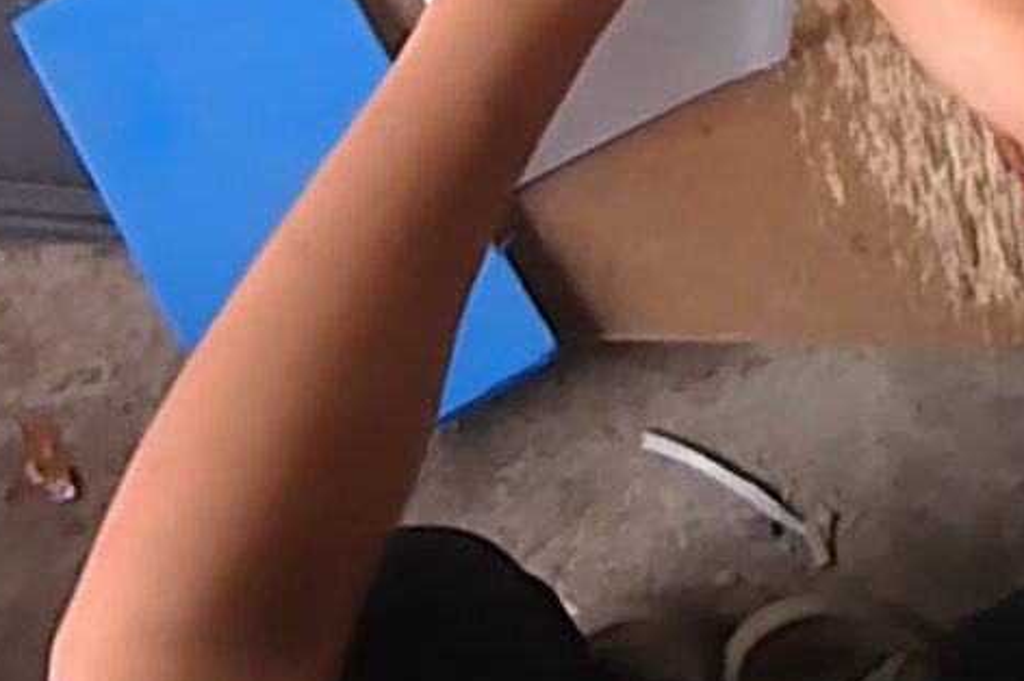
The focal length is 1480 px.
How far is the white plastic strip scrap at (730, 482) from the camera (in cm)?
75.2
